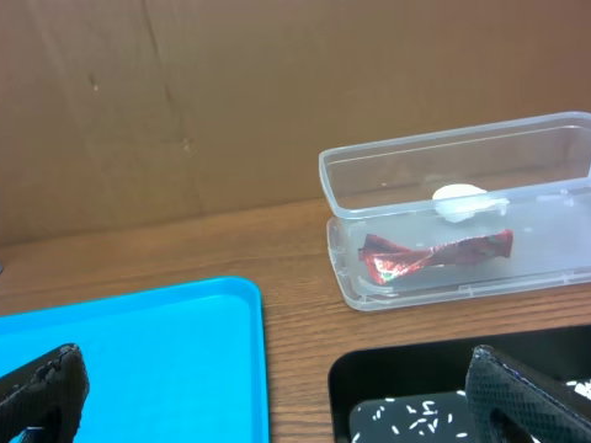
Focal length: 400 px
What's the distance from the claw tips to the red wrapper at (434,256), in millimeters? Return JSON. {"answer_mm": 299}
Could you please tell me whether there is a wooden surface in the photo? Yes, there is a brown wooden surface in the photo.
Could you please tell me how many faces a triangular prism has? A triangular prism has five faces.
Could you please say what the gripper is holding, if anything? Nothing, it appears empty.
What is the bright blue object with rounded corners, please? It looks like a shallow blue tray.
